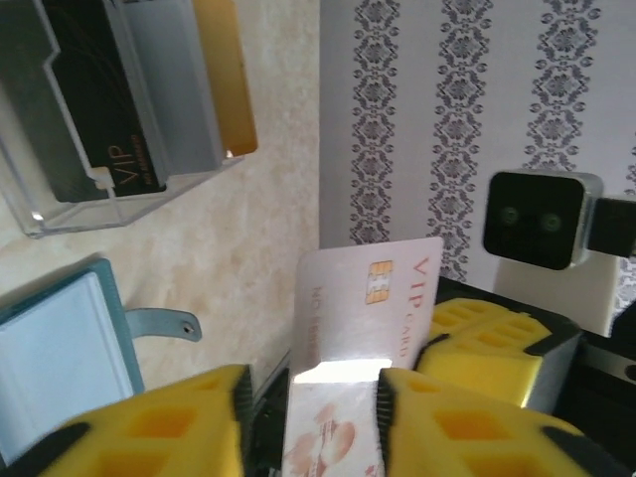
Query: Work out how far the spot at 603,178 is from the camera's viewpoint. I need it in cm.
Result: Around 56.2 centimetres
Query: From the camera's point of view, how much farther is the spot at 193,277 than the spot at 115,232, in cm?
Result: Around 8.2 centimetres
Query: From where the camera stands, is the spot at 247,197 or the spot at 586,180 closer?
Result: The spot at 586,180
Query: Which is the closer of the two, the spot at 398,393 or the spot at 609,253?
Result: The spot at 398,393
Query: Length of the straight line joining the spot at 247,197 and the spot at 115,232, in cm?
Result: Around 17.5 centimetres
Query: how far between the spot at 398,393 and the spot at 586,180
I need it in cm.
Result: Around 14.3 centimetres
